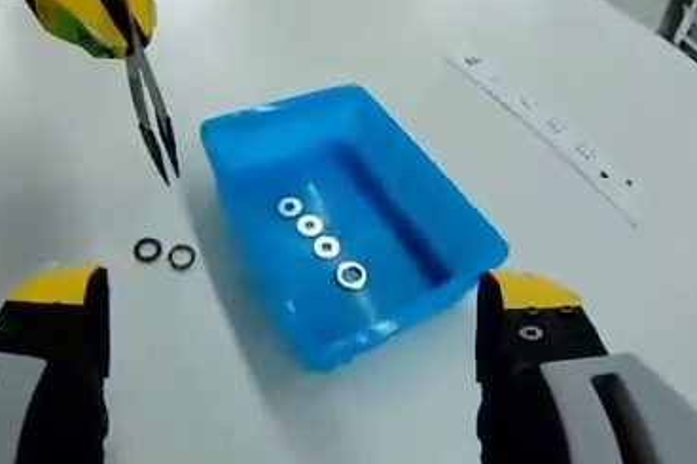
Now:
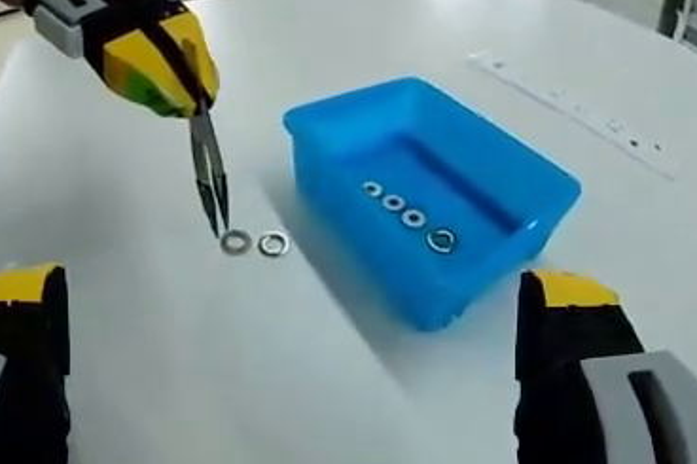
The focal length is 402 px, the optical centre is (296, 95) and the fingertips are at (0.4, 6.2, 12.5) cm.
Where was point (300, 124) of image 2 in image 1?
[214, 137]
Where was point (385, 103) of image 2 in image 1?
[321, 111]
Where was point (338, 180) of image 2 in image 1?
[249, 198]
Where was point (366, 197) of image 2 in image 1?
[279, 218]
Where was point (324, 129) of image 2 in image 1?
[248, 137]
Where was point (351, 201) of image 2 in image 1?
[259, 223]
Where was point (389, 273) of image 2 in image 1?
[281, 311]
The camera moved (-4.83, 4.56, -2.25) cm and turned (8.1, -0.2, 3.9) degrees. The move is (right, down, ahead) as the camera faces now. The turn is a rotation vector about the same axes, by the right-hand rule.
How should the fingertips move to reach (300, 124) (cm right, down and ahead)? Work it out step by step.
Same point in image 1: (214, 137)
Lens distortion: small
With the camera's turn undone = (214, 137) rotated by (-8.1, 0.2, -3.9) degrees = (218, 201)
Disparity in x = 218 − 300 = -82 px
Pixels from centre = 218 − 296 = -78 px
Depth = (focal length × move right − pixels from centre × move ahead) ÷ disparity = (402 × (-4.83) − (-78) × (-2.25)) ÷ (-82) = (-1941.66 − 175.5) ÷ (-82) = -2117.16 ÷ (-82) = 25.8 cm
Right of the camera = (x − centre x) × depth ÷ focal length = (300 − 296) × 25.8 ÷ 402 = 0.3 cm
Down from the camera = (y − centre y) × depth ÷ focal length = (124 − 95) × 25.8 ÷ 402 = 1.9 cm
From the fingertips = (right, down, depth) − fingertips = (0.3, 1.9, 25.8) − (0.4, 6.2, 12.5) = (-0.1, -4.3, 13.3) cm
Is that point where the fingertips would close? no
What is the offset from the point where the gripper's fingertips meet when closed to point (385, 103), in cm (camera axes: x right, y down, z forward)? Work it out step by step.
Same point in image 1: (321, 111)
Lens distortion: small
With the camera's turn undone = (321, 111) rotated by (-8.1, 0.2, -3.9) degrees = (326, 167)
Disparity in y = 167 − 103 = 64 px
Pixels from centre = 167 − 95 = 72 px
Depth = (focal length × move down − pixels from centre × move ahead) ÷ disparity = (402 × 4.56 − 72 × (-2.25)) ÷ 64 = (1833.12 − (-162)) ÷ 64 = 1995.12 ÷ 64 = 31.2 cm
Right of the camera = (x − centre x) × depth ÷ focal length = (385 − 296) × 31.2 ÷ 402 = 6.9 cm
Down from the camera = (y − centre y) × depth ÷ focal length = (103 − 95) × 31.2 ÷ 402 = 0.6 cm
From the fingertips = (right, down, depth) − fingertips = (6.9, 0.6, 31.2) − (0.4, 6.2, 12.5) = (6.5, -5.6, 18.7) cm
Is that point where the fingertips would close? no
